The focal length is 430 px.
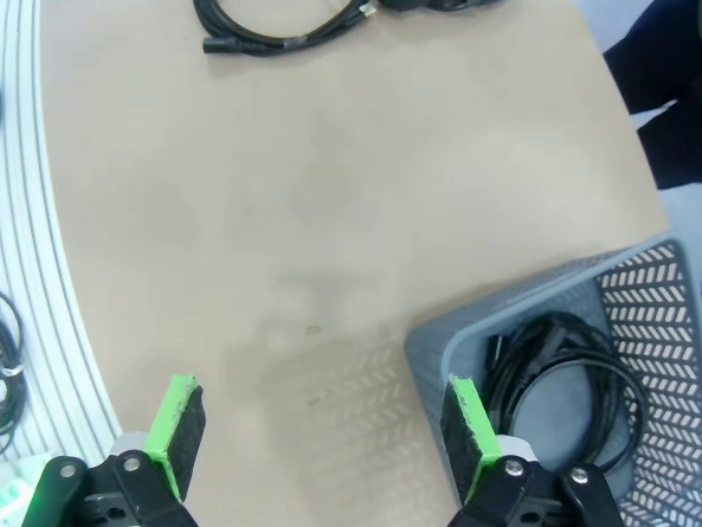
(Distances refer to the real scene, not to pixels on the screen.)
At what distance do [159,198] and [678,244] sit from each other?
417 mm

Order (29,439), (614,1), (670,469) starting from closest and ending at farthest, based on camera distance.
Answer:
(670,469) → (29,439) → (614,1)

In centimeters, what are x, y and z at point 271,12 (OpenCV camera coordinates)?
(-7.6, -23.9, 35.9)

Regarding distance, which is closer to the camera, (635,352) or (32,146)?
(635,352)

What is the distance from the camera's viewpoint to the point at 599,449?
1.153 ft

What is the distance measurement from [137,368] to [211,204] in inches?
5.97

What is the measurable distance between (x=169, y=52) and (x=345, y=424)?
36.9 cm

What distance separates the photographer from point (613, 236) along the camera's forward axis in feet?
1.26

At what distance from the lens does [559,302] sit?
36.6 centimetres

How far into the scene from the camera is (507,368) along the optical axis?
0.33 meters

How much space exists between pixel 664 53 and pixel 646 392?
2.077 feet

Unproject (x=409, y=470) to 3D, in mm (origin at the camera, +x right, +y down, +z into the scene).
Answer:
(50, 181, 345)

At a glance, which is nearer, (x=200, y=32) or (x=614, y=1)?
(x=200, y=32)

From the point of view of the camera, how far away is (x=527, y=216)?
373 millimetres

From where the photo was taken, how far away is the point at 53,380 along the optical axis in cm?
44.6

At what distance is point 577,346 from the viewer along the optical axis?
353mm

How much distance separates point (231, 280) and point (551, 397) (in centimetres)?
30.5

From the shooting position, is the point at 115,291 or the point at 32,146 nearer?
the point at 115,291

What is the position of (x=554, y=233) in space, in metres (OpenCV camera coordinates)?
(0.192, -0.028, 0.376)

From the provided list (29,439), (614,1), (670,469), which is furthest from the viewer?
(614,1)

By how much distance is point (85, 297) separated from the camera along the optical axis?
0.32 metres

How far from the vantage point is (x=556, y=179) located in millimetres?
380

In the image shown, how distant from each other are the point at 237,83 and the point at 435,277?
0.24 m
